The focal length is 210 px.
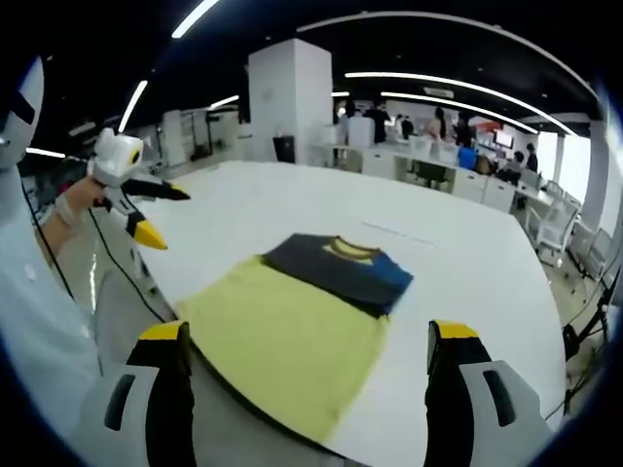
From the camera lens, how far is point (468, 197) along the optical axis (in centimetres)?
175.9

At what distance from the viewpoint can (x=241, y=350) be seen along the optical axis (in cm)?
28.6

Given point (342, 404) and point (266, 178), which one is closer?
point (342, 404)

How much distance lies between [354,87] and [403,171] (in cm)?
399.9

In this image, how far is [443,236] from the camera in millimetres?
566

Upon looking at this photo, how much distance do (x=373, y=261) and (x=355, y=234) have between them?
0.132 metres

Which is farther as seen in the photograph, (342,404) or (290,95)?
(290,95)

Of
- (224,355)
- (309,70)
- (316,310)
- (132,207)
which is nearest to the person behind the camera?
(132,207)

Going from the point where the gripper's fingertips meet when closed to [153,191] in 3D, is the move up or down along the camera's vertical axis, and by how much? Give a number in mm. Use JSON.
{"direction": "up", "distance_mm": 130}

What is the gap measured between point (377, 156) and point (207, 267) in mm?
2358

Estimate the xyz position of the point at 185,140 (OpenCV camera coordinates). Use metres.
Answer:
(-3.520, -2.696, 4.757)

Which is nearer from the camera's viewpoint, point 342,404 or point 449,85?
point 342,404

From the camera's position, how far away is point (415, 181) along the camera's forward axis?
3.000 m

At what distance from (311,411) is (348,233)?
481 mm

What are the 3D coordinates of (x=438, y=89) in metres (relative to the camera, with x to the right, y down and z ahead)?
(3.721, -4.130, 3.882)

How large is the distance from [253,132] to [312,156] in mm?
1152

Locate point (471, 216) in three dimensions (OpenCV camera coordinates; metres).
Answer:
(0.722, -0.077, 0.697)

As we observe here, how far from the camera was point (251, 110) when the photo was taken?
9.968ft

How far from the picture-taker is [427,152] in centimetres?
196.0

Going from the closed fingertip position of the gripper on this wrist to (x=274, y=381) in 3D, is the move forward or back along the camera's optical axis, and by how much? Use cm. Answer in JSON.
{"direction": "forward", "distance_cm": 11.3}

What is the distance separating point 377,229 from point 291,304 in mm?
376

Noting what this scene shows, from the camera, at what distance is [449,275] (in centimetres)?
41.1

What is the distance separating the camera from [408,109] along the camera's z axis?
490.1 cm

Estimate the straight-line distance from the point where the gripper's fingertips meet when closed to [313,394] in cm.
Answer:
19.3

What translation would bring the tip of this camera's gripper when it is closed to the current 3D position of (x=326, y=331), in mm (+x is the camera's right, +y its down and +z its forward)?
(21, 109, 194)

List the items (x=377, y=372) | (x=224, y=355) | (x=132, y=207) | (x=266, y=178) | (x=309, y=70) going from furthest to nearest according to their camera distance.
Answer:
(x=309, y=70) → (x=266, y=178) → (x=224, y=355) → (x=377, y=372) → (x=132, y=207)

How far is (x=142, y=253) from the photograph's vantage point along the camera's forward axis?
0.527 m
